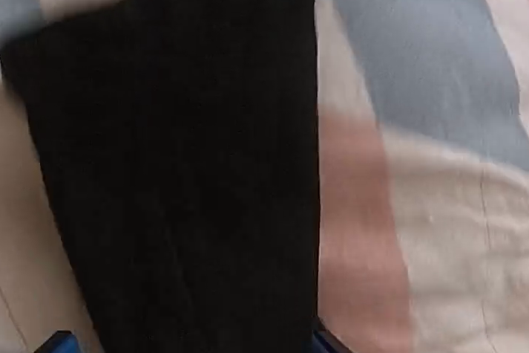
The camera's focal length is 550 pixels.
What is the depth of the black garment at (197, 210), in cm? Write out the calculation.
Real span ≈ 8.1 cm
Edges: (52, 210), (319, 210)
Span in the image = 319 - 52 = 267 px
Depth = focal length * real span / span in the image = 550 * 8.1 / 267 = 16.7 cm
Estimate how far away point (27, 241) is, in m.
0.16
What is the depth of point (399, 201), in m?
0.20
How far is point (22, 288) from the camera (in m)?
0.16
